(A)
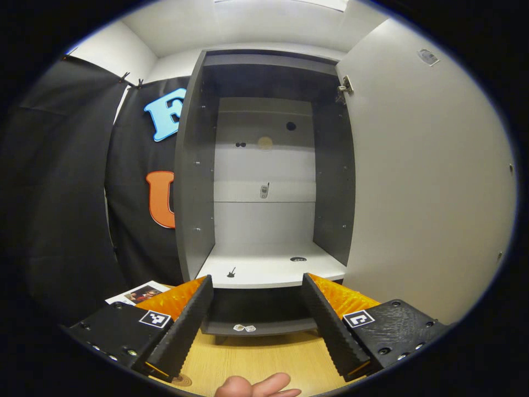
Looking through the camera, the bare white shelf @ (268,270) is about 37 centimetres away.
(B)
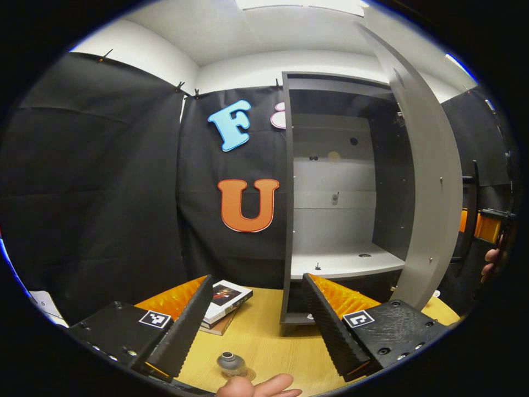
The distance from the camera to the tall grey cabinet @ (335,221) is 62 centimetres.
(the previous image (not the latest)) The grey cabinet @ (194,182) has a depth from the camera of 36 centimetres.
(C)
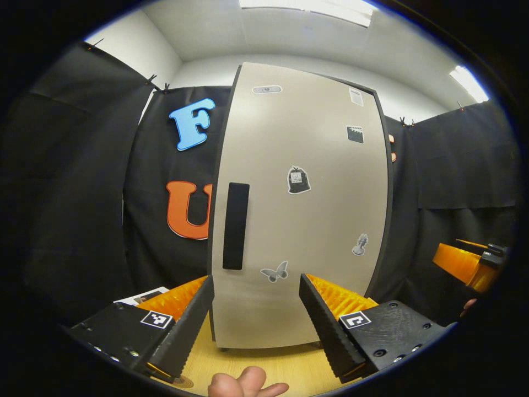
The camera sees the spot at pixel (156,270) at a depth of 71 centimetres.
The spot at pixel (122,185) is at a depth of 67 centimetres.
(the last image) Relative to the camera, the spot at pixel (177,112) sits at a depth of 80 centimetres.
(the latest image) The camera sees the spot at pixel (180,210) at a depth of 75 centimetres.
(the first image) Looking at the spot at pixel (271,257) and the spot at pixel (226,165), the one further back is the spot at pixel (226,165).
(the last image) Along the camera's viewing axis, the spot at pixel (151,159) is 76 centimetres out.
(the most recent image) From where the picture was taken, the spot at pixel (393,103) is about 91 centimetres away.
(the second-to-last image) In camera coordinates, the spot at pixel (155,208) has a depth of 77 centimetres.
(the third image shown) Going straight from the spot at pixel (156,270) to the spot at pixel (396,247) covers 144 centimetres.
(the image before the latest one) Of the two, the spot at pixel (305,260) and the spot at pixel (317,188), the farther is the spot at pixel (317,188).
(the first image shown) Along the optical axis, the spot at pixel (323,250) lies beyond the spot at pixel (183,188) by 20 centimetres.
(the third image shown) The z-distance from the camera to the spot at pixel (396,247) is 88 centimetres.
